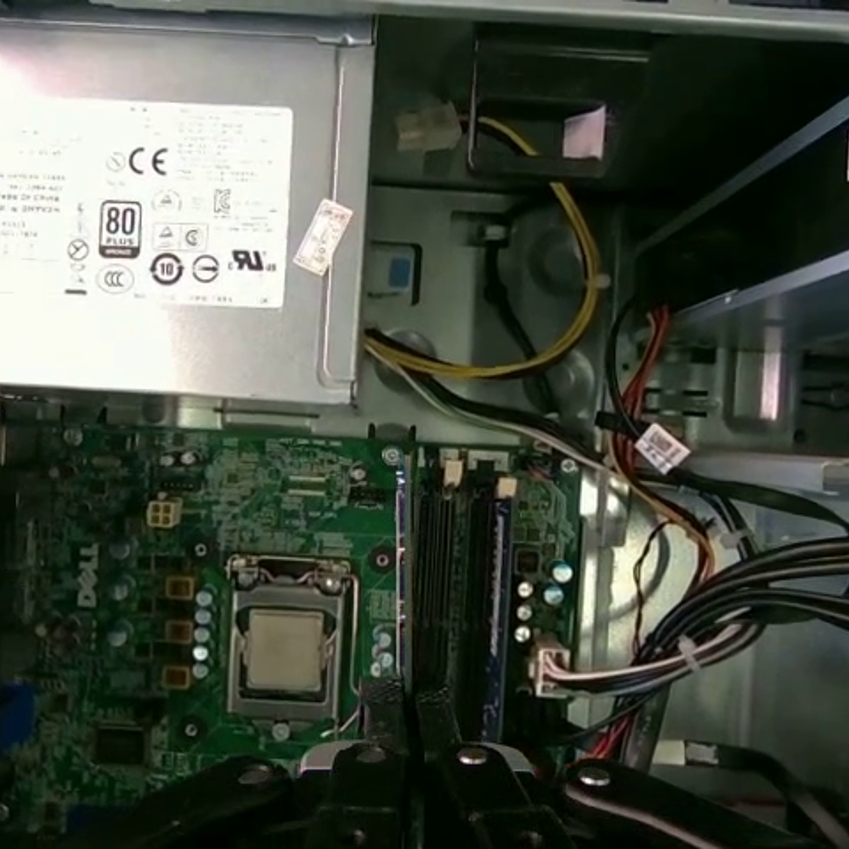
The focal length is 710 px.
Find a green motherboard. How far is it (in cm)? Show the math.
Location: (209, 579)
Endpoints: (289, 763), (298, 438)
Size in pixels = sqrt((298 - 289)**2 + (763 - 438)**2) = 325 px
Physical size ~ 13.3 cm
Depth = focal length * physical size / size in pixels = 710 * 13.3 / 325 = 29.1 cm
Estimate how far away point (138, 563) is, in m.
0.288
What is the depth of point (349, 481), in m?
0.288
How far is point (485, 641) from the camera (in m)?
0.278
